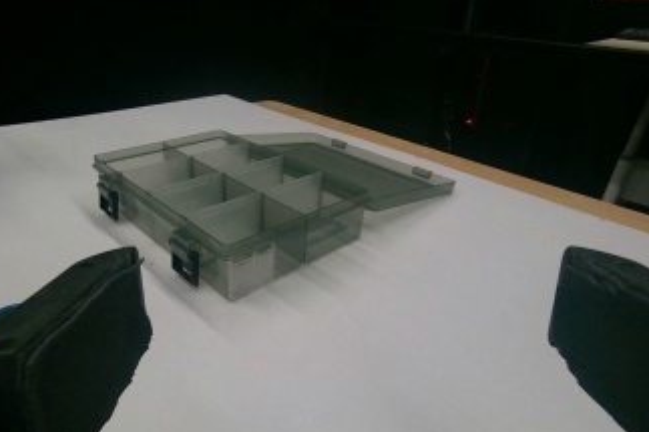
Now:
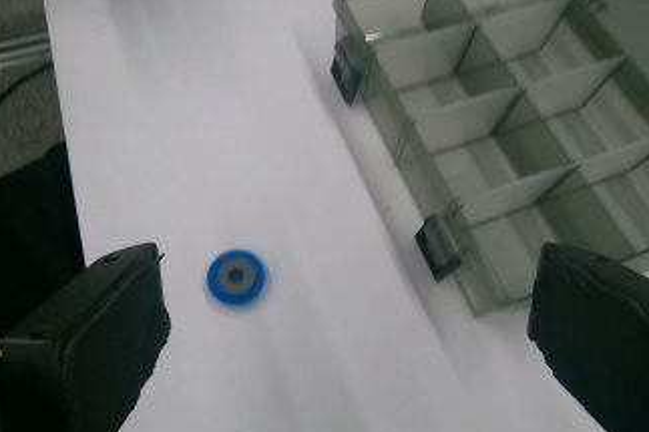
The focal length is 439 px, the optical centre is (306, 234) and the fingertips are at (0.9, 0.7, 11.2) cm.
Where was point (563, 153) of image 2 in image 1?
[251, 187]
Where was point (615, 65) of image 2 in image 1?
[278, 158]
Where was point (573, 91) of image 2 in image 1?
[253, 169]
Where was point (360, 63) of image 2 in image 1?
[113, 184]
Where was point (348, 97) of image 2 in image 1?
[115, 216]
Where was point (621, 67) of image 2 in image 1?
[285, 161]
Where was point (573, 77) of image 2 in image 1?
[253, 164]
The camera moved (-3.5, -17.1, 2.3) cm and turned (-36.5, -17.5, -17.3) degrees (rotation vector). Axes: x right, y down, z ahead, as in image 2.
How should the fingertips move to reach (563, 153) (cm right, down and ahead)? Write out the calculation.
Match in image 1: (251, 187)
Lens distortion: small
Without the rotation = (251, 187) rotated by (36.5, 17.5, 17.3) degrees = (473, -169)
Parallax in y = -169 − 153 = -322 px
Pixels from centre = -169 − 234 = -403 px
Depth = (focal length × move down − pixels from centre × move ahead) / parallax = (439 × (-17.1) − (-403) × 2.3) / (-322) = (-7506.9 − (-926.9)) / (-322) = -6580 / (-322) = 20.4 cm
Right of the camera ≈ 12.1 cm
Down from the camera ≈ -3.8 cm
From the fingertips = (right, down, depth) − fingertips = (12.1, -3.8, 20.4) − (0.9, 0.7, 11.2) = (11.2, -4.5, 9.2) cm
Between the fingers? no
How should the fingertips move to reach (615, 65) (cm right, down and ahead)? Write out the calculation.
Match in image 1: (278, 158)
Lens distortion: small
Without the rotation = (278, 158) rotated by (36.5, 17.5, 17.3) degrees = (530, -219)
Parallax in y = -219 − 65 = -284 px
Pixels from centre = -219 − 234 = -453 px
Depth = (focal length × move down − pixels from centre × move ahead) / parallax = (439 × (-17.1) − (-453) × 2.3) / (-284) = (-7506.9 − (-1041.9)) / (-284) = -6465 / (-284) = 22.8 cm
Right of the camera ≈ 16.3 cm
Down from the camera ≈ -8.9 cm
From the fingertips = (right, down, depth) − fingertips = (16.3, -8.9, 22.8) − (0.9, 0.7, 11.2) = (15.4, -9.6, 11.6) cm
Between the fingers? no
